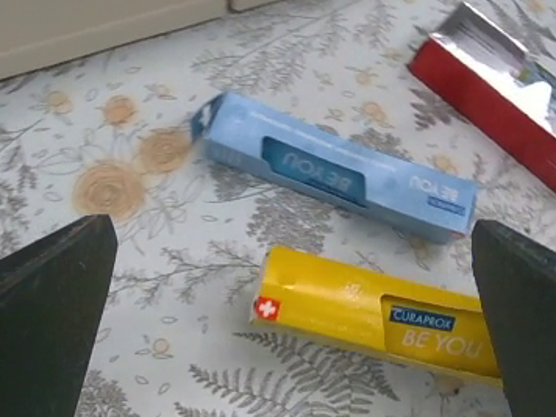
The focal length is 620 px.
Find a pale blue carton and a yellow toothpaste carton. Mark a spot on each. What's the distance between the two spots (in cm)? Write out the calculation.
Pale blue carton: pixel (425, 202), depth: about 34.9 cm
Yellow toothpaste carton: pixel (356, 308), depth: about 28.9 cm
Offset across the image: about 6.4 cm
Depth offset = 34.9 - 28.9 = 6.0 cm
Straight-line distance = sqrt(offset across the image^2 + depth offset^2) = sqrt(6.4^2 + 6.0^2) = 8.8 cm
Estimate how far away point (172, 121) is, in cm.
38.4
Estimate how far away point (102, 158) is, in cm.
36.4
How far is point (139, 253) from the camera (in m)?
0.34
